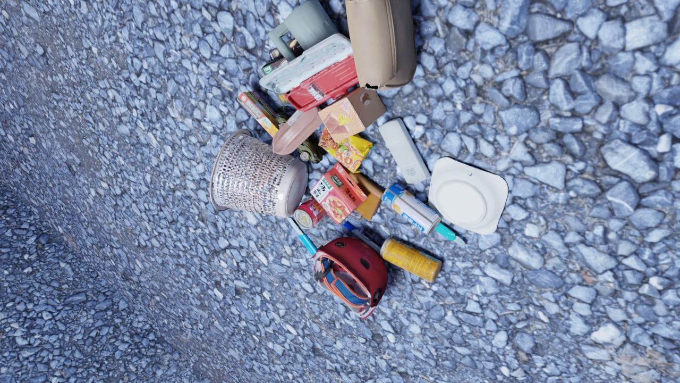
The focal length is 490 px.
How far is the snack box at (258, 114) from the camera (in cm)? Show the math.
Endpoints: (241, 92), (277, 131)
Actual size ≈ 13.1 cm
Size in the image = √((277 − 241)² + (131 − 92)²) = 53 px
Distance from the camera = focal length × actual size / size in the image = 490 × 13.1 / 53 = 121.1 cm
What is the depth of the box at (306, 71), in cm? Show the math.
Endpoints: (262, 86), (348, 39)
Actual size ≈ 19.8 cm
Size in the image = √((348 − 262)² + (86 − 39)²) = 98 px
Distance from the camera = focal length × actual size / size in the image = 490 × 19.8 / 98 = 99.0 cm
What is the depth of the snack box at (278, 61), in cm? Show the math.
Endpoints: (293, 38), (278, 101)
Actual size ≈ 14.8 cm
Size in the image = √((293 − 278)² + (101 − 38)²) = 65 px
Distance from the camera = focal length × actual size / size in the image = 490 × 14.8 / 65 = 111.6 cm
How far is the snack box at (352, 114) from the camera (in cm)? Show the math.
Endpoints: (327, 129), (380, 97)
Actual size ≈ 13.1 cm
Size in the image = √((380 − 327)² + (129 − 97)²) = 62 px
Distance from the camera = focal length × actual size / size in the image = 490 × 13.1 / 62 = 103.5 cm
